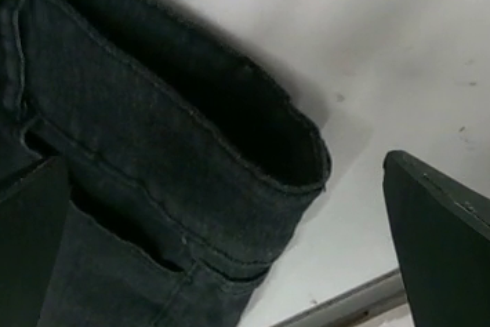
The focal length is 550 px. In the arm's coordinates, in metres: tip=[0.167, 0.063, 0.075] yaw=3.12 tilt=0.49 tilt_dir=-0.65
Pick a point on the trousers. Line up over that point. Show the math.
Trousers: at (196, 164)
Going straight down, the gripper lands at: (279, 85)
Error right in the image ≈ -0.020 m
Error up in the image ≈ -0.023 m
Image right, in the arm's axes = (cos(yaw), sin(yaw)) = (cos(3.12), sin(3.12)) = (-1.000, 0.022)
Image up, in the arm's axes = (-sin(yaw), cos(yaw)) = (-0.022, -1.000)
Move = error right * image right + error up * image up = -0.020 * (-1.000, 0.022) + (-0.023) * (-0.022, -1.000) = (0.021, 0.023) m
Target = tip + move = (0.167, 0.063) + (0.021, 0.023) = (0.188, 0.086) m
Length of the move = sqrt(0.021^2 + 0.023^2) = 0.031 m
Already lined up (within 0.02 m)? 0.031 >= 0.02, so no
